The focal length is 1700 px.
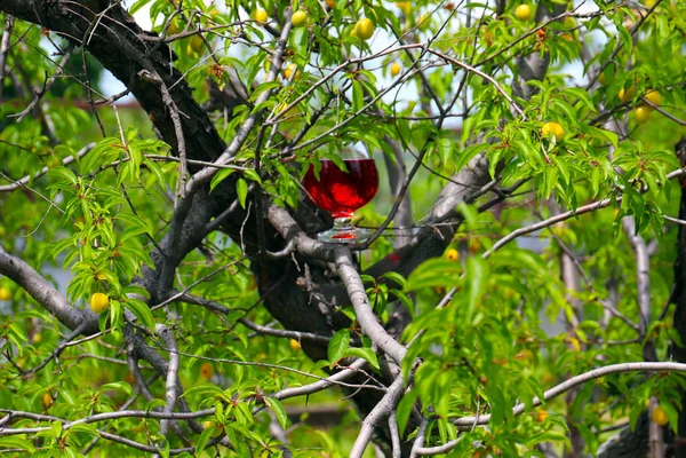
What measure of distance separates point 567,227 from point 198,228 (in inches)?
120

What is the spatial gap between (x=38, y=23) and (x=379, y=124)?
85cm

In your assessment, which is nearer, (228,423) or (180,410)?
(228,423)

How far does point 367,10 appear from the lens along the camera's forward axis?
411 cm

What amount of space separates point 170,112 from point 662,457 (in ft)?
7.13

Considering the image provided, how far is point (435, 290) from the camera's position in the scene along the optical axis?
19.5 ft

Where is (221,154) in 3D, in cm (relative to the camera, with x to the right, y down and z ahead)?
(-30, -18, 415)

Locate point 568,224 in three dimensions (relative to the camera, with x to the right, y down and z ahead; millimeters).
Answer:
(939, -17, 7047)

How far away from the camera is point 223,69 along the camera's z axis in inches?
156

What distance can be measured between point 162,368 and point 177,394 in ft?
1.08

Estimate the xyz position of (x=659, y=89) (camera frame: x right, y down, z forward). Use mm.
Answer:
(790, -347, 4238)

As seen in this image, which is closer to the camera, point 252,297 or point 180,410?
point 180,410

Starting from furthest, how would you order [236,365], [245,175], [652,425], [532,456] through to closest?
[652,425] > [236,365] > [245,175] > [532,456]

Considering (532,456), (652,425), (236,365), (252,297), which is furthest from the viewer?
(252,297)

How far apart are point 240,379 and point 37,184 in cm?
318

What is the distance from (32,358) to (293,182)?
1104 millimetres

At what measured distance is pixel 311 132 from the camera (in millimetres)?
4676

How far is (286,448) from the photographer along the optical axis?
3834mm

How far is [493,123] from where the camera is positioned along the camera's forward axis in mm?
3152

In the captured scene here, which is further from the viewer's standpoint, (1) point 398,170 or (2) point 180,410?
(1) point 398,170

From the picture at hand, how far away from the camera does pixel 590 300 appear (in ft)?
19.4

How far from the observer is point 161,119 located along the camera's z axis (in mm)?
3871

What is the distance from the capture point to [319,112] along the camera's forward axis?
3.83 m
